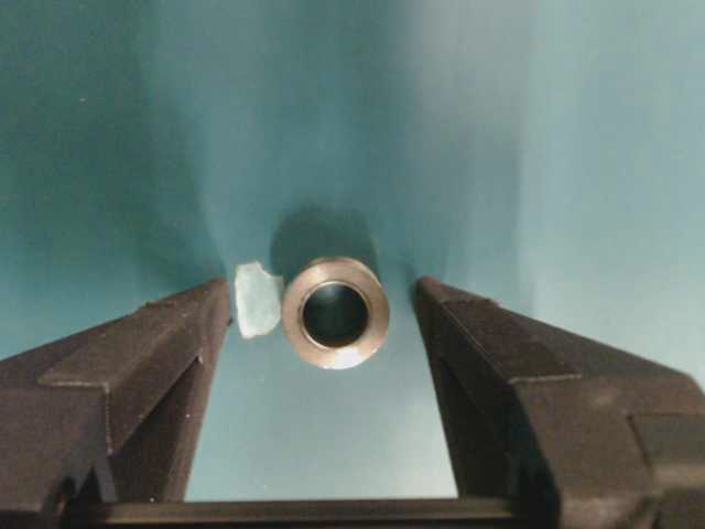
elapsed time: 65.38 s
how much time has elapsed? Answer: 65.38 s have elapsed.
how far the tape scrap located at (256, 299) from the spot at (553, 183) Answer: 7.6 cm.
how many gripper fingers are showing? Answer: two fingers
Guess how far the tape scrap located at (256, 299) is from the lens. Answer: 16.9 cm.
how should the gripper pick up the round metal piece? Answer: squeeze it gently by its outer sides
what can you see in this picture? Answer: a metal ring, a small pale scrap and two dark gripper fingers on a teal surface.
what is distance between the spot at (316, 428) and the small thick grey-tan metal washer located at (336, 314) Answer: 3.0 cm.
